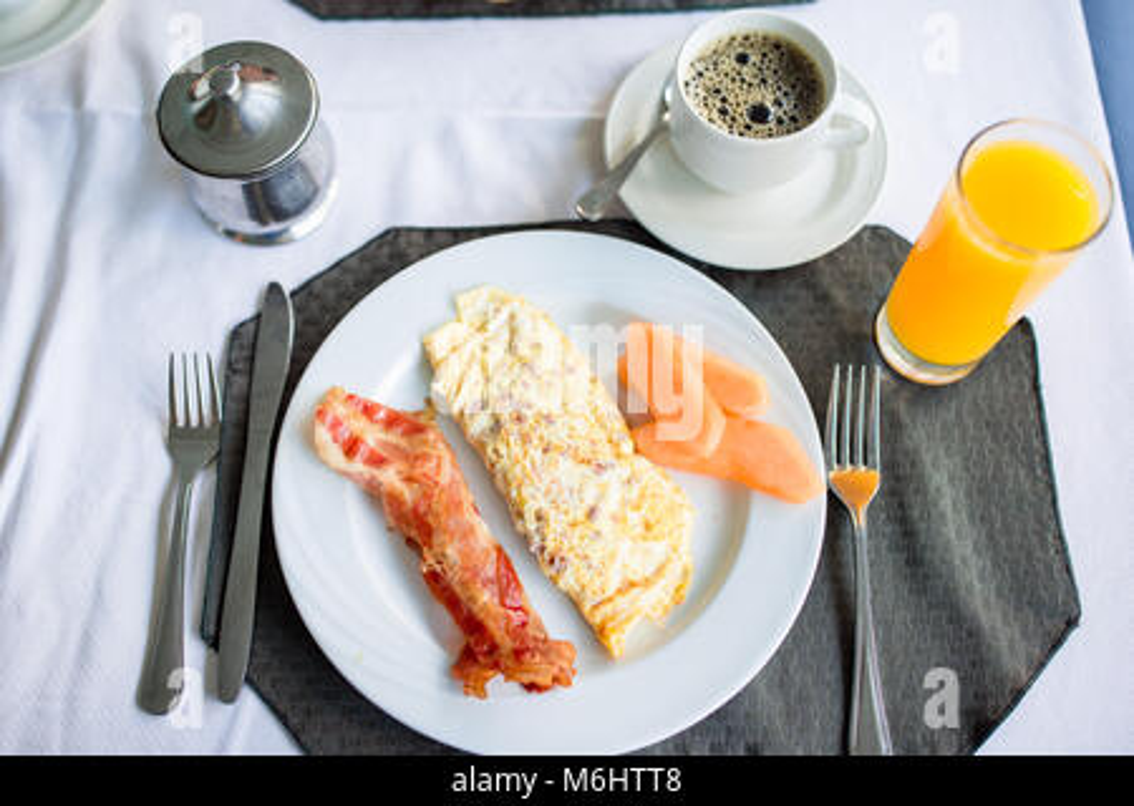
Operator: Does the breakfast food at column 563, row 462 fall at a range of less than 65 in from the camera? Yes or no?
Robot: yes
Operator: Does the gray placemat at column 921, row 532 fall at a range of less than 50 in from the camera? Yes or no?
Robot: yes
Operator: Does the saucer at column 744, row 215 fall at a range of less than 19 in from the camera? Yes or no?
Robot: no
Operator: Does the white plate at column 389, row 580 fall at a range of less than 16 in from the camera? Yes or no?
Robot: no
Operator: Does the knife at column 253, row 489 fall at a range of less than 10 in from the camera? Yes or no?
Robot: no
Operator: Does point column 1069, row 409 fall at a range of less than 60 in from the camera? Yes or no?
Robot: yes
